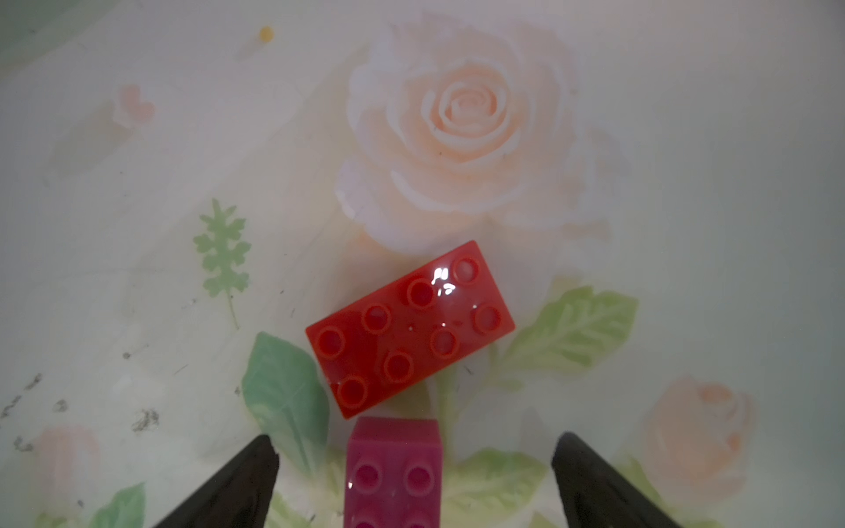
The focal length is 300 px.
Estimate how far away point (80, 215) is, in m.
0.117
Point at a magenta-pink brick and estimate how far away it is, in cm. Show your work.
Pixel: (394, 449)
Edges: (346, 471), (441, 476)
Span in the image = √((441 - 346)² + (476 - 471)²) = 95 px
True span ≈ 2.7 cm
Depth = focal length × true span / span in the image = 300 × 2.7 / 95 = 8.5 cm
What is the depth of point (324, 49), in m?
0.119
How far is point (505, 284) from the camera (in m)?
0.116
